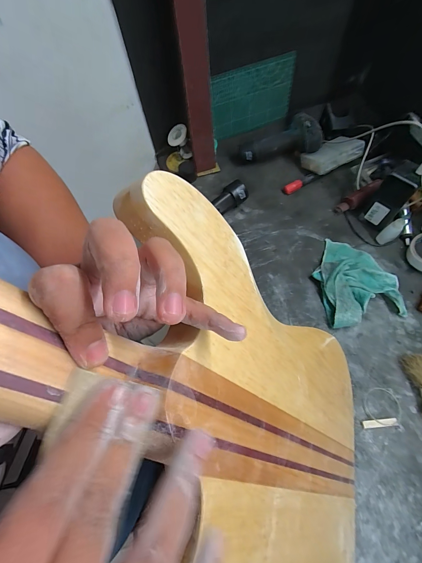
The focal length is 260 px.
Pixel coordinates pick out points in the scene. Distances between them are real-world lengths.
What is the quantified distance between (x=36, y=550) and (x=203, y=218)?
0.576 ft

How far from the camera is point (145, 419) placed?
13.0 centimetres

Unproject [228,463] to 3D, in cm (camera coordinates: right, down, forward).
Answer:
(1.2, 12.2, 17.4)

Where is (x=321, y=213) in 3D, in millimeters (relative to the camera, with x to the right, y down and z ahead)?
(247, -151, 581)

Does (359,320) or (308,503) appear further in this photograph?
(359,320)

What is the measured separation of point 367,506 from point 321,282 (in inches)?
13.58

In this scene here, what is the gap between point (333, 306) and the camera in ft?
1.577

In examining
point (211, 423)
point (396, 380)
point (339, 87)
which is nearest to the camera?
point (211, 423)

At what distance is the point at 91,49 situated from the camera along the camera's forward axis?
1.539 feet

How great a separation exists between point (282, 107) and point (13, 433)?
0.797 metres

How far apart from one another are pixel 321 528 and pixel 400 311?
361 mm

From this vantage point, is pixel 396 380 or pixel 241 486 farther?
pixel 396 380

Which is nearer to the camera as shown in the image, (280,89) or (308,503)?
(308,503)

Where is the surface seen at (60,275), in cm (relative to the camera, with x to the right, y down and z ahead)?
(-6.5, -0.3, 11.2)

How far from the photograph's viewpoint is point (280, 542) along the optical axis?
207 millimetres

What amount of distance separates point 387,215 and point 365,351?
0.268 m

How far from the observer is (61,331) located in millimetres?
116

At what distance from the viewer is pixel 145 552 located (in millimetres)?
97

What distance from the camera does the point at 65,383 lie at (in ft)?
0.392

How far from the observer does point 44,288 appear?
11.1cm

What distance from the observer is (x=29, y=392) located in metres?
0.110

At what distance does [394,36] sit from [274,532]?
0.900 metres

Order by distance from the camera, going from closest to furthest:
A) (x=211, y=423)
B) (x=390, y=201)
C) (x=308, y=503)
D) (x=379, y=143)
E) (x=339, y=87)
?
(x=211, y=423) < (x=308, y=503) < (x=390, y=201) < (x=379, y=143) < (x=339, y=87)
